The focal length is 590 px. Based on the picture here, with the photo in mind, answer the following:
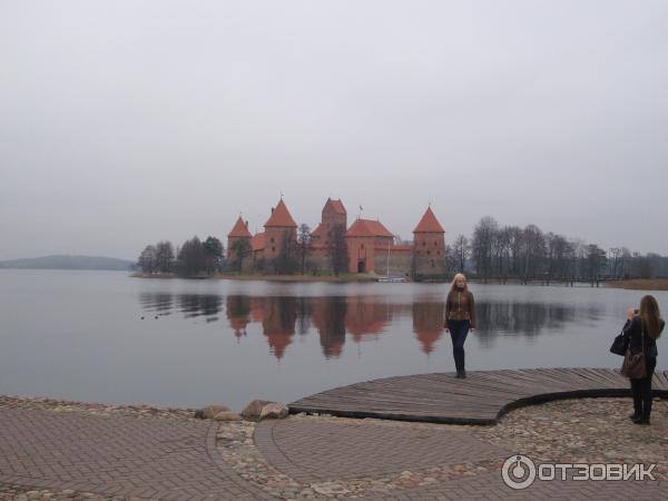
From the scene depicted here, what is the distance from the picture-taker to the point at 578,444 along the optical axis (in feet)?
17.6

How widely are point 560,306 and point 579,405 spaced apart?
25.5m

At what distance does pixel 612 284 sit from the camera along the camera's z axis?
67.6 meters

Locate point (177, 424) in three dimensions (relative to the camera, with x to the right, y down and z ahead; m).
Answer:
(-1.56, 1.74, 5.92)

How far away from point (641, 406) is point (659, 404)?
1.18 metres

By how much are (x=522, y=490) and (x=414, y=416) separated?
241 centimetres

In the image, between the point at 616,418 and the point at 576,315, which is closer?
the point at 616,418

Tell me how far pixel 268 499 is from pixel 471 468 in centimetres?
165

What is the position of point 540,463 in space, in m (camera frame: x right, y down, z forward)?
(1.66, 1.71, 4.76)

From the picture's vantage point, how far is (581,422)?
20.6ft

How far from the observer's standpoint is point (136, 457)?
4758 millimetres

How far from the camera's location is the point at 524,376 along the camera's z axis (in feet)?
28.1

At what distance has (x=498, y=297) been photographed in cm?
3928

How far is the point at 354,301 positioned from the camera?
32.7 m

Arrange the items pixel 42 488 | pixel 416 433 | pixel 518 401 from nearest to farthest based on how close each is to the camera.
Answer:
pixel 42 488, pixel 416 433, pixel 518 401

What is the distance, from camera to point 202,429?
5738 mm

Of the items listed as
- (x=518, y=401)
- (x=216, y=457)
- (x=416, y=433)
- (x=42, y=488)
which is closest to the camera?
(x=42, y=488)

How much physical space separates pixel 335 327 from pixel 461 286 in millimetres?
11149

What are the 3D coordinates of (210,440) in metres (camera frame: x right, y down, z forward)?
(-1.09, 1.69, 5.27)

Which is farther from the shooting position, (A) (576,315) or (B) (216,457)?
(A) (576,315)

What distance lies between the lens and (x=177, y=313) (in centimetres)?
2452

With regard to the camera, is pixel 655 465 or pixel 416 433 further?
pixel 416 433

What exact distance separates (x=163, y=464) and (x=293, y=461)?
3.28 feet
